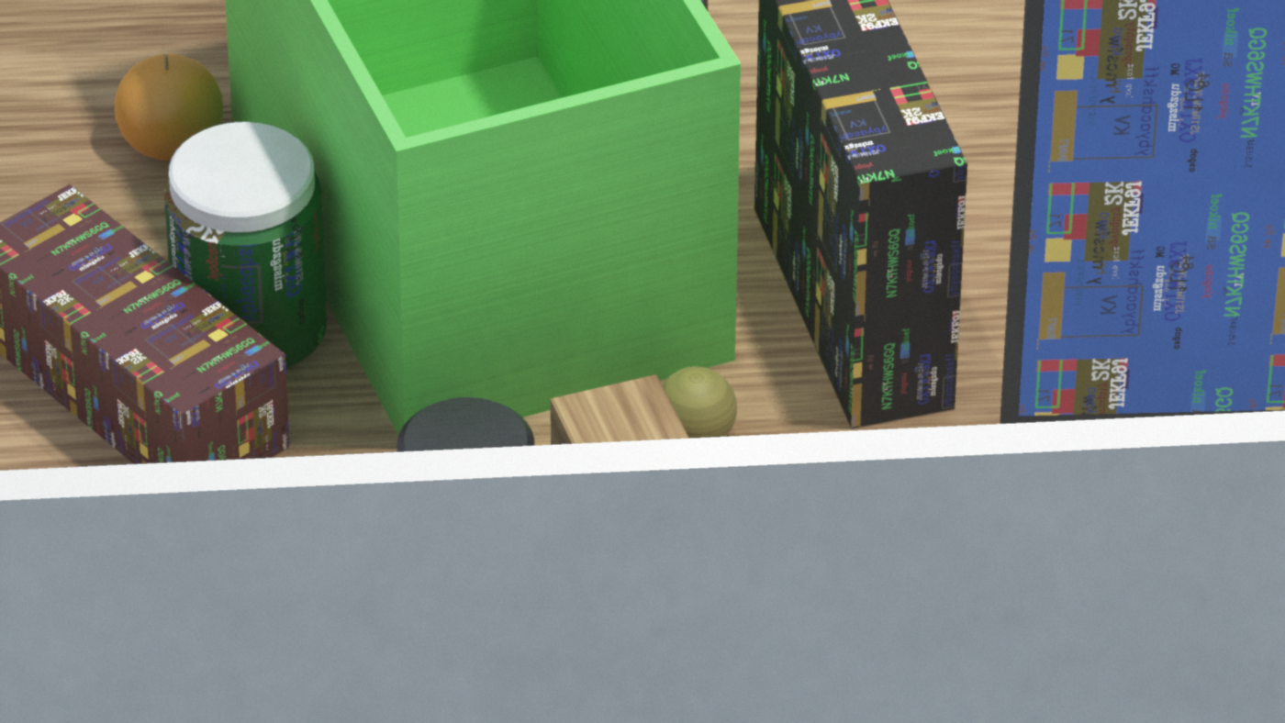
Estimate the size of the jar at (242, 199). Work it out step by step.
Physical span ≈ 11.4 cm
Opposite edges: (239, 122), (248, 324)
Span in the image = √((248 - 239)² + (324 - 122)²) = 202 px
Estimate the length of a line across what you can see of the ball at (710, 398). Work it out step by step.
Physical span ≈ 3.5 cm
Opposite edges: (677, 415), (731, 388)
Span in the image = √((731 - 677)² + (415 - 388)²) = 60 px
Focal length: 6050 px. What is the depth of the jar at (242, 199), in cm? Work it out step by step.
Distance from the camera = focal length × physical span / span in the image = 6050 × 11.4 / 202 = 341.4 cm
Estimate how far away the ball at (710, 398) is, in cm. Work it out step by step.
Distance from the camera = focal length × physical span / span in the image = 6050 × 3.5 / 60 = 352.9 cm
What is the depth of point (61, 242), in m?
3.417
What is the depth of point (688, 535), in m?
2.868
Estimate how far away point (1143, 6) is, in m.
3.071
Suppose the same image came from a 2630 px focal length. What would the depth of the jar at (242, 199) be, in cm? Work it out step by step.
Distance from the camera = focal length × physical span / span in the image = 2630 × 11.4 / 202 = 148.4 cm
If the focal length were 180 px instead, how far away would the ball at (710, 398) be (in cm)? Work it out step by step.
Distance from the camera = focal length × physical span / span in the image = 180 × 3.5 / 60 = 10.5 cm
